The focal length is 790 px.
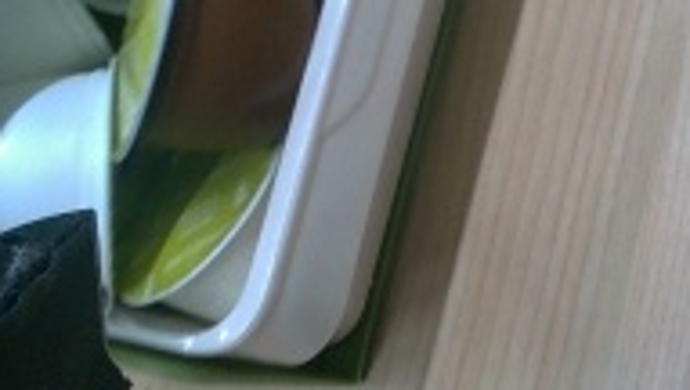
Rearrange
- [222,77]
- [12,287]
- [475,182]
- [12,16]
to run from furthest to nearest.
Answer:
[475,182] > [12,16] > [222,77] > [12,287]

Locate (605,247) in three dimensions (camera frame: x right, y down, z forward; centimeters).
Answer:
(5.3, 1.1, 16.0)

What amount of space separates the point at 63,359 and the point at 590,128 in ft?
0.408

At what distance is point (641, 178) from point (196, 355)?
0.306 feet

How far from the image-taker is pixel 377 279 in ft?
0.650

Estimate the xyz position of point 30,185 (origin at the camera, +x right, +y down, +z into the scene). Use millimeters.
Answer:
(-58, -2, 144)

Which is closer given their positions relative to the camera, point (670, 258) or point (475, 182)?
point (670, 258)

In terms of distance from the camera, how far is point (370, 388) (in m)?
0.197

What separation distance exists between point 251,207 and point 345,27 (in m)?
0.036

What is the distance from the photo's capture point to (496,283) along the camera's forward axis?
17.7cm

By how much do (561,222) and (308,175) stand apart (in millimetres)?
63

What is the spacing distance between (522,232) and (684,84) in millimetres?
45

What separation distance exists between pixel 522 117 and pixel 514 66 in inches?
0.57

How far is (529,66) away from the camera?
0.188m

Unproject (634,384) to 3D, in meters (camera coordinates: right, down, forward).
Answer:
(0.054, 0.036, 0.146)

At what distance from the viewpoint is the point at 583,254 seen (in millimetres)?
163

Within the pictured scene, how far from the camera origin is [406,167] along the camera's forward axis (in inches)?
8.06

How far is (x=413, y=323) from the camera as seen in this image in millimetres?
192

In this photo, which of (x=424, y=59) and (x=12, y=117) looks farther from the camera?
(x=424, y=59)

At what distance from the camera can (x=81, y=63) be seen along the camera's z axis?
0.560ft

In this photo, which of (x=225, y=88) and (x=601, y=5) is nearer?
(x=225, y=88)

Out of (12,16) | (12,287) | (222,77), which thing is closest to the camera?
(12,287)

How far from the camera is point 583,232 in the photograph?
0.164 m
